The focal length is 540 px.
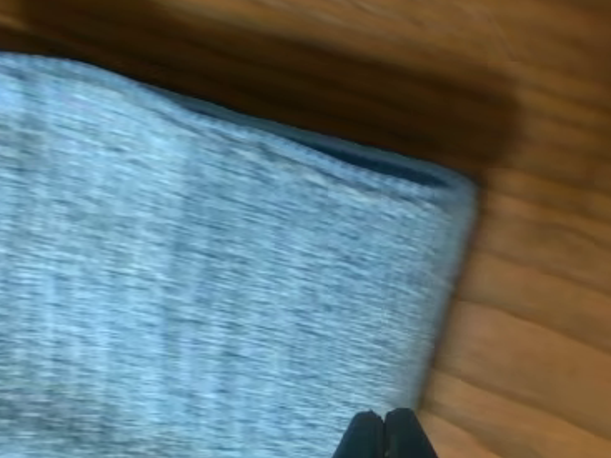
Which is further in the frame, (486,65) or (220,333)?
(220,333)

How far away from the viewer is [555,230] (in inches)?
5.17

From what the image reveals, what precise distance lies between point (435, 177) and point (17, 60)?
0.106 metres

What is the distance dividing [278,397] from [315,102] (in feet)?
0.265

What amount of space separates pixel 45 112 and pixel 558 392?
0.155 metres

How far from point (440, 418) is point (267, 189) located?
8.6cm

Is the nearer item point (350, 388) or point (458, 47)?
point (458, 47)

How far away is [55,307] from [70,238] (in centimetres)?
2.1

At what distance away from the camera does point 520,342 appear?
14.3 cm

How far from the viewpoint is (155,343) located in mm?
154

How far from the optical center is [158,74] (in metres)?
0.149

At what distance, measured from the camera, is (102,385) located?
16.0cm

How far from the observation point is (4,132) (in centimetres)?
14.8

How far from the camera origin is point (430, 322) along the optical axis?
5.68 inches

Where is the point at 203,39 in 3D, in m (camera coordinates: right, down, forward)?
(-0.025, -0.048, 0.143)

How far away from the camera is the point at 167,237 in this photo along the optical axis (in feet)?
0.479

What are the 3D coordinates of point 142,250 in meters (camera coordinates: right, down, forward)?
(-0.042, 0.006, 0.148)

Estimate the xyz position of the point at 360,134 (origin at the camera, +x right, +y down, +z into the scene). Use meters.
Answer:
(0.014, -0.024, 0.138)

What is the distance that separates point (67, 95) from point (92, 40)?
19 mm

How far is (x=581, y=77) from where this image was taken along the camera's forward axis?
12.0cm
